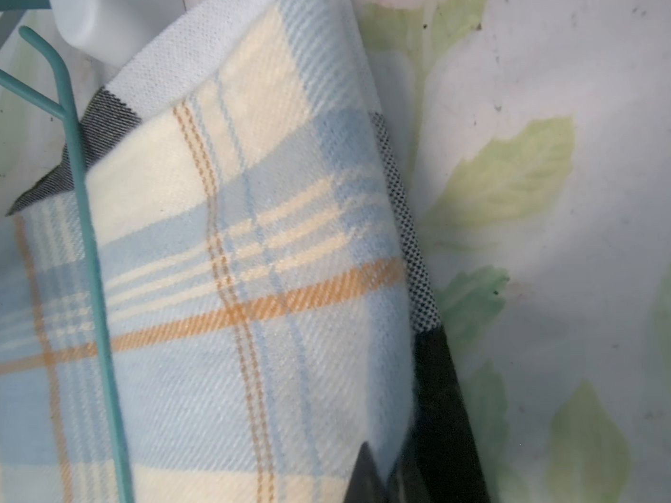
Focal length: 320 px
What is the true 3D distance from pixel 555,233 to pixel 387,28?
Going straight from pixel 555,233 to pixel 387,28 covers 3.7in.
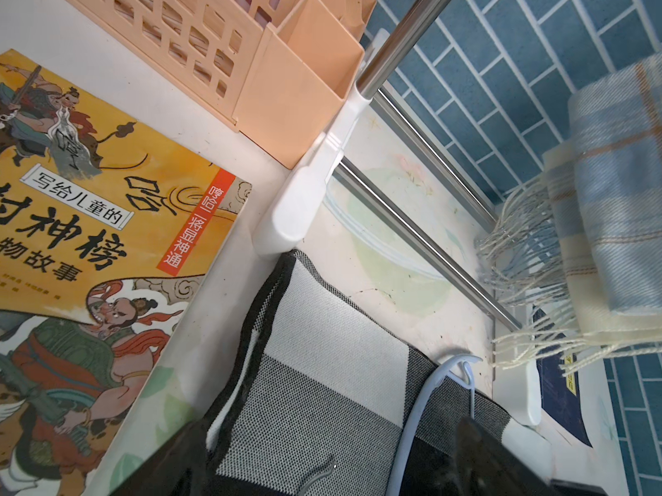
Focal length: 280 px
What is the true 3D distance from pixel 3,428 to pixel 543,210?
Going straight from pixel 3,428 to pixel 543,210 covers 21.0in.
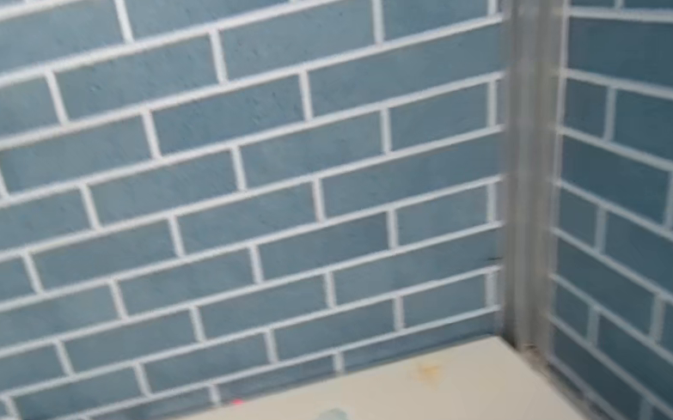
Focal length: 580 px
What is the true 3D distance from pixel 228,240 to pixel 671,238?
Going straight from pixel 228,240 to pixel 671,238 covers 12.7in.
